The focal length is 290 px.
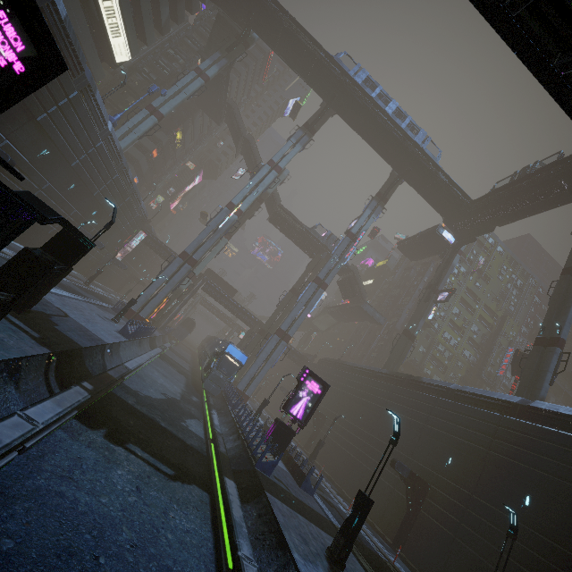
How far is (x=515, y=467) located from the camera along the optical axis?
1841 cm

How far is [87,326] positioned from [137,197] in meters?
30.1

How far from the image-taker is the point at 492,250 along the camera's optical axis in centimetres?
6712

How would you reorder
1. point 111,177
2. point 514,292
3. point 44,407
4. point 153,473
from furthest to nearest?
1. point 514,292
2. point 111,177
3. point 153,473
4. point 44,407

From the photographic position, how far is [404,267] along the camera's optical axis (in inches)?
3041

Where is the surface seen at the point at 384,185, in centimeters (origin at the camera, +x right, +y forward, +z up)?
(1588, 4600, 1617)

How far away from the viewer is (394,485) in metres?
24.4

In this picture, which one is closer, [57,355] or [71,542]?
[71,542]

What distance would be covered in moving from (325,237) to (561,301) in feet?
114

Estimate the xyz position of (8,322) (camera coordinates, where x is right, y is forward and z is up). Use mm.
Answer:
(-9552, 9844, -1246)

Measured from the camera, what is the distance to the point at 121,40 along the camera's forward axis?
34469 mm

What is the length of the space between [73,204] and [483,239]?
7745 cm

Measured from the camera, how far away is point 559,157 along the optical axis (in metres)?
33.6

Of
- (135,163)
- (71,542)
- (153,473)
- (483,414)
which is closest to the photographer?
(71,542)

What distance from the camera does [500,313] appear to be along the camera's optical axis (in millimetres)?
64875

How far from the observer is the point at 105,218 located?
122 ft

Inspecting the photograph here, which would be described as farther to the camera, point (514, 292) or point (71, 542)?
point (514, 292)

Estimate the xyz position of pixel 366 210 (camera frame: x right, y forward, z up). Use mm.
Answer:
(12506, 44219, 11677)

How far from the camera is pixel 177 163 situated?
226 ft

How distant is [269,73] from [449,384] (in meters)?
82.0

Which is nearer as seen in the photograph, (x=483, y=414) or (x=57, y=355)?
(x=57, y=355)

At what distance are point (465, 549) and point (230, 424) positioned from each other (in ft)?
55.2

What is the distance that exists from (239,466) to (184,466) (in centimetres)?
392
